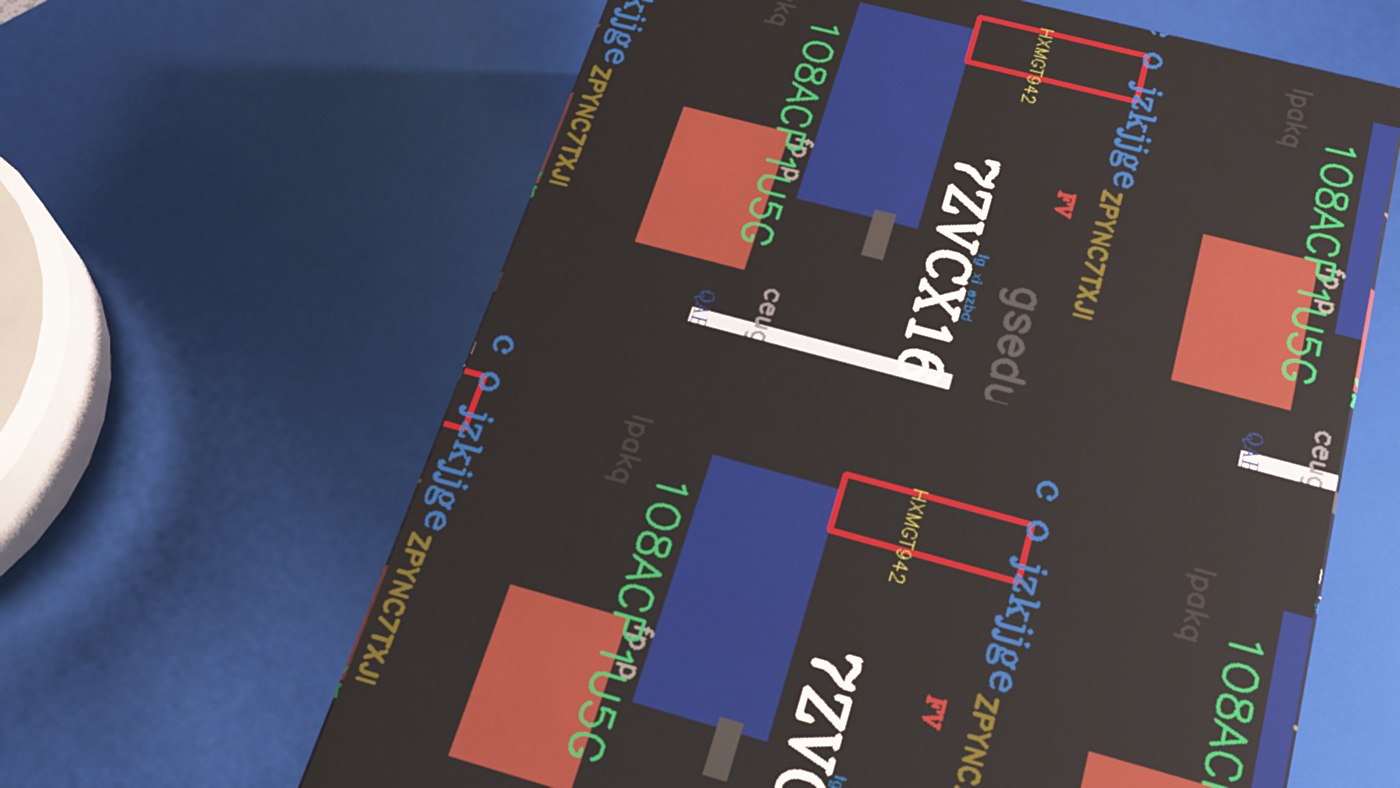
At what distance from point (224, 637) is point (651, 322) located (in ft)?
0.39

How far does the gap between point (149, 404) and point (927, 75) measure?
0.18 meters

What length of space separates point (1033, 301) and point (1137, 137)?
42 mm

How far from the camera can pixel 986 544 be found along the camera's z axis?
0.32 meters

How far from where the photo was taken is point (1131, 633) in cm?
31.6

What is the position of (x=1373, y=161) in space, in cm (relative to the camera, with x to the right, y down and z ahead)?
(13.0, -4.5, 35.3)

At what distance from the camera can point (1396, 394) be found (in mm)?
399

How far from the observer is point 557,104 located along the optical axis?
0.43m

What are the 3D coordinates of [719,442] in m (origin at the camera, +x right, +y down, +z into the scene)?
(0.004, 0.009, 0.332)

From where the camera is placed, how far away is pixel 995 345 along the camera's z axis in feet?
1.11

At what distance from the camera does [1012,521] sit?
1.065 ft

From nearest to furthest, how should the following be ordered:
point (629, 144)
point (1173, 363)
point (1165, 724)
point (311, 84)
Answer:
point (1165, 724)
point (1173, 363)
point (629, 144)
point (311, 84)

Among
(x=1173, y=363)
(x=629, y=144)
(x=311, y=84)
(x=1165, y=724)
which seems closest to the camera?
(x=1165, y=724)

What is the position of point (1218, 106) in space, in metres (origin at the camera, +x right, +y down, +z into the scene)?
(0.102, -0.056, 0.359)

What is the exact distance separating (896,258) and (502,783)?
0.399ft

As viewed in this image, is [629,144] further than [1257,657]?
Yes

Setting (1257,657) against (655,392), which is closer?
(1257,657)

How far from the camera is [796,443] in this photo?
332 mm

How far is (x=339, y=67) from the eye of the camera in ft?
1.45

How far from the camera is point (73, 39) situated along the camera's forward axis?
446mm

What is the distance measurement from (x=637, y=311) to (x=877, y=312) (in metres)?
0.04

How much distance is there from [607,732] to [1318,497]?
0.13 m

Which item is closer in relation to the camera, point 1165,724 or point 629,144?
point 1165,724
